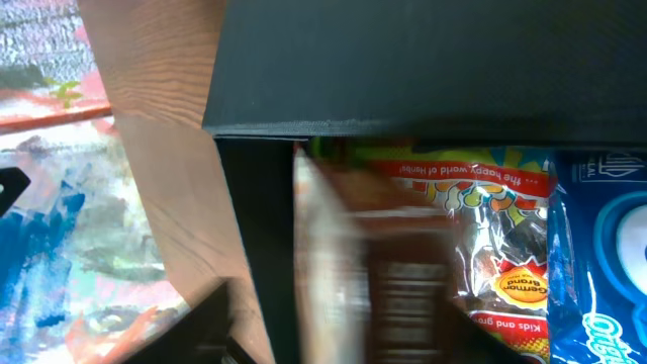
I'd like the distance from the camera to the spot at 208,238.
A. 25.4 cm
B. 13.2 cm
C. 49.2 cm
C.
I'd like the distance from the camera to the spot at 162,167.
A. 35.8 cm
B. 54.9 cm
B.
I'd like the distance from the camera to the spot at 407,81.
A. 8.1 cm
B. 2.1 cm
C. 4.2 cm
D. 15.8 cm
A.
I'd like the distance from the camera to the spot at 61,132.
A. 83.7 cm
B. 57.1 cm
A.
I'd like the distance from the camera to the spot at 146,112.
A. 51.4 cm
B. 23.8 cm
A.
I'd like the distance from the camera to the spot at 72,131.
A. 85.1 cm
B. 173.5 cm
A.
